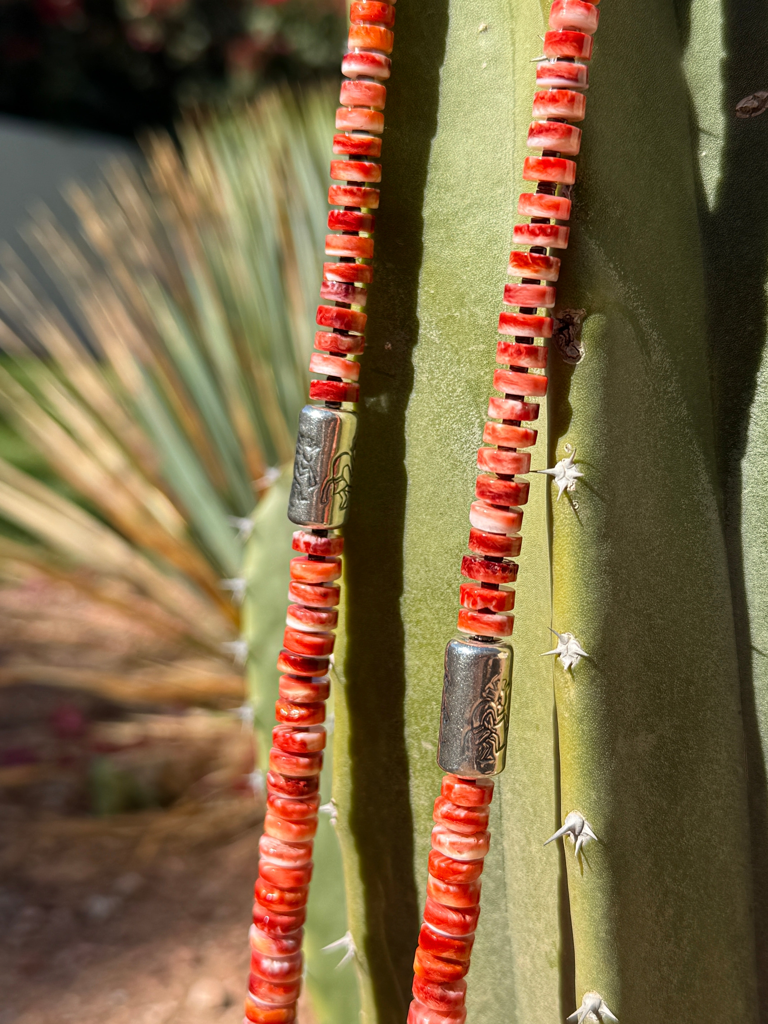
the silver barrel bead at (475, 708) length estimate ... 0.8 inches.
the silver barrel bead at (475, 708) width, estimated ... 0.4 inches.
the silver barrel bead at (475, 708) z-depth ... 8.5 inches.
